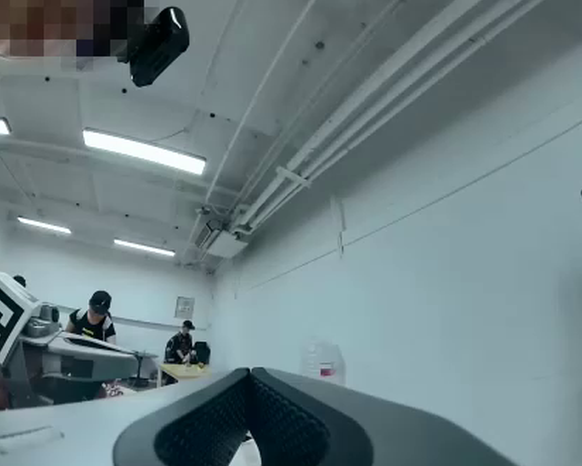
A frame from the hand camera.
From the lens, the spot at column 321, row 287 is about 2.0 meters away.
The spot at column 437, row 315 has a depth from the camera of 1.1 meters.
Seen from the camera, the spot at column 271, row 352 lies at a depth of 2.4 meters.
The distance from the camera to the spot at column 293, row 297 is 2.3 meters.
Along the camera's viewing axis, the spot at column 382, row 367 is 1.2 meters out.
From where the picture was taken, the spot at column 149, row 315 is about 4.2 meters away.
